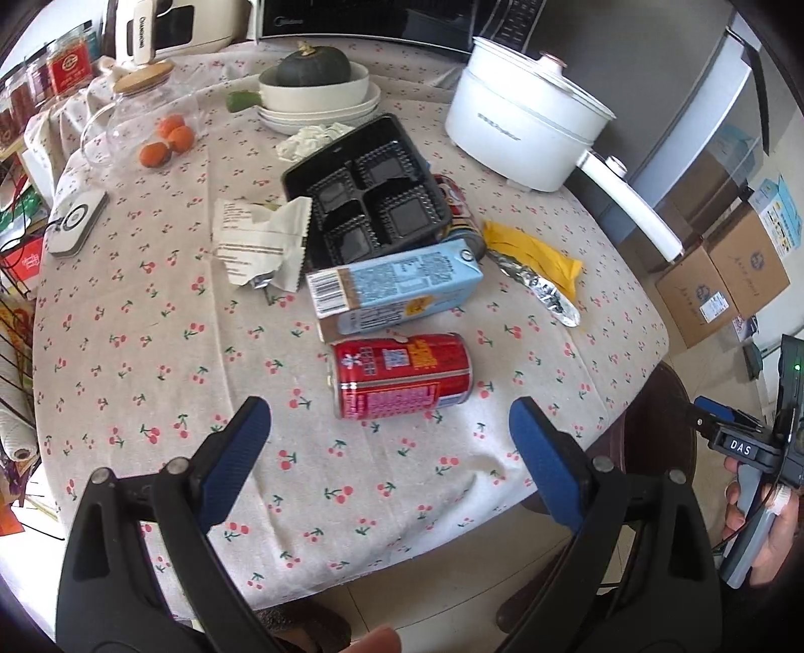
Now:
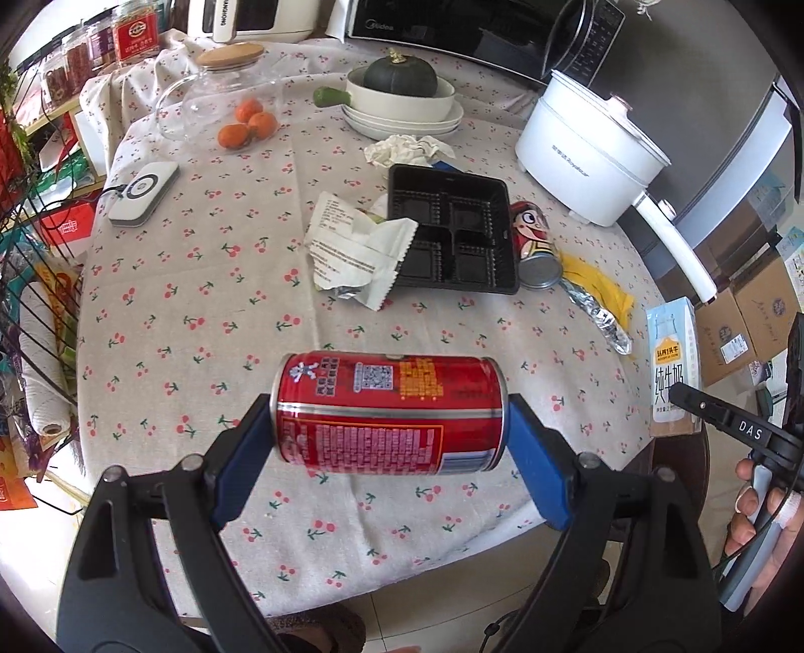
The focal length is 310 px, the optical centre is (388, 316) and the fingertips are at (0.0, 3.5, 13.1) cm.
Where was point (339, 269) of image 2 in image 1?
[251, 261]
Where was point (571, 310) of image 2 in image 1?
[503, 283]
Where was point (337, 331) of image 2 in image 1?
[238, 333]
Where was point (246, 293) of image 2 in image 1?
[159, 307]
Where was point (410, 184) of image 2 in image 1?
[315, 171]
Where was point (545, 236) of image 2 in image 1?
[461, 210]
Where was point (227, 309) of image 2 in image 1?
[143, 324]
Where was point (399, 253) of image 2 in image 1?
[301, 229]
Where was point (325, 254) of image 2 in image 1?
[234, 253]
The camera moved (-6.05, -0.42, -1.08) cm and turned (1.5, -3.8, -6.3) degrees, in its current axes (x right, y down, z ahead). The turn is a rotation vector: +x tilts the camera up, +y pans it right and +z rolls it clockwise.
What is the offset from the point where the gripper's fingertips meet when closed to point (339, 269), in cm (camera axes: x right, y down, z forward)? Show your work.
Same point in image 1: (251, 261)
Lens distortion: too large to triangulate
Estimated depth ≈ 23.4 cm
Right of the camera = (x - centre x) * depth / focal length = (339 - 388) * 23.4 / 310 = -3.7 cm
Down from the camera = (y - centre y) * depth / focal length = (269 - 316) * 23.4 / 310 = -3.5 cm
From the fingertips = (right, down, depth) - fingertips = (-3.7, -3.5, 23.4) - (0.0, 3.5, 13.1) = (-3.7, -7.0, 10.3) cm
Between the fingers? no
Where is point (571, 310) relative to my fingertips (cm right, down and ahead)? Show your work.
Same point in image 1: (503, 283)
Lens distortion: too large to triangulate
Estimated depth ≈ 28.4 cm
Right of the camera ≈ 19.1 cm
Down from the camera ≈ -0.6 cm
From the fingertips = (right, down, depth) - fingertips = (19.1, -0.6, 28.4) - (0.0, 3.5, 13.1) = (19.1, -4.1, 15.3) cm
Between the fingers? no
